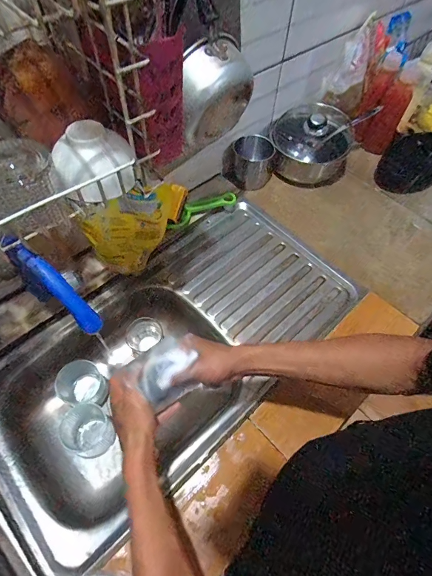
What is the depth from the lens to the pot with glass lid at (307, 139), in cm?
90.9
